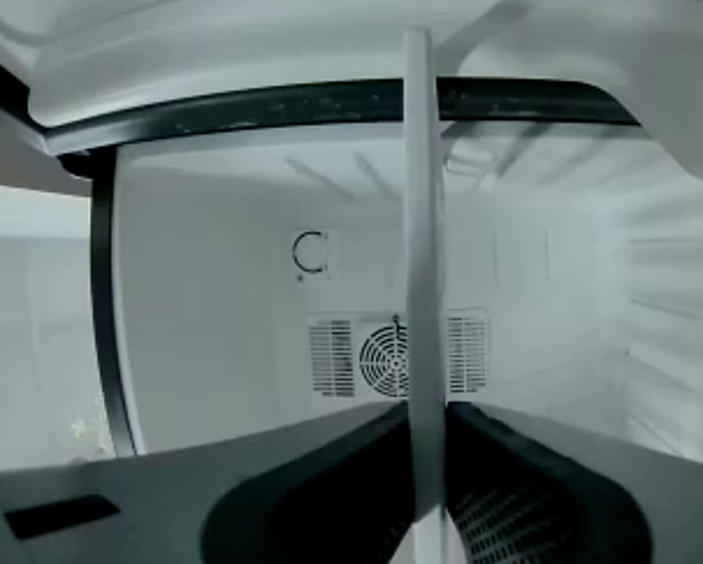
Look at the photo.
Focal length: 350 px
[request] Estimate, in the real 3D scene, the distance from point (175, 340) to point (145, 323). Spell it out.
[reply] Three centimetres.
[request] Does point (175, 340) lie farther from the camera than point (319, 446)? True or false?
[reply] True.
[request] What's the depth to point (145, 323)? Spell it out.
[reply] Twenty-one centimetres.
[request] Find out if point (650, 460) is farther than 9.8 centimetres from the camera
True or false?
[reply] False.
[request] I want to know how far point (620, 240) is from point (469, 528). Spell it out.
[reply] Thirty-three centimetres.
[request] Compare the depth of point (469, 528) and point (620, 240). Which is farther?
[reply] Point (620, 240).
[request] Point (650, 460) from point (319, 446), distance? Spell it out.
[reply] Seven centimetres.
